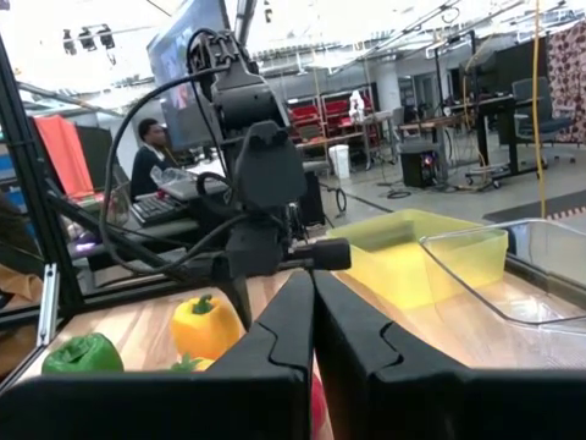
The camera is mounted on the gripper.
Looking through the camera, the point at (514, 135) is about 4.95 m away.
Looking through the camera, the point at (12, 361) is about 1.16 m away.
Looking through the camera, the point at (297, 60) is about 5.42 m away.
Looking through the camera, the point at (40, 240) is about 0.73 m away.
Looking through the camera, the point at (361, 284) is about 0.64 m away.
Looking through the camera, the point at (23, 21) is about 4.47 m away.
